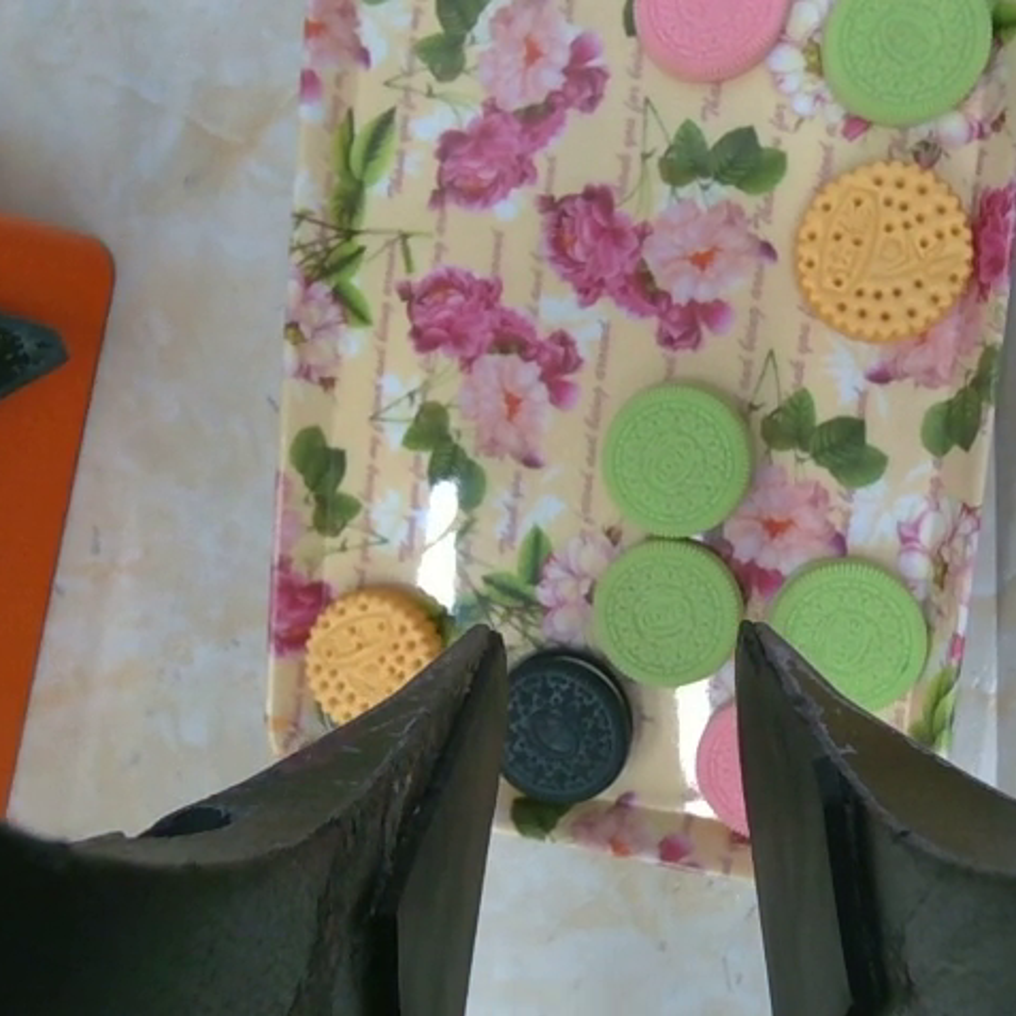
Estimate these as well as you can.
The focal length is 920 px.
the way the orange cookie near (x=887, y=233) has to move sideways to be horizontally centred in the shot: left.
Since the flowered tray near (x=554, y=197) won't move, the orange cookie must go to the left in the image to meet it.
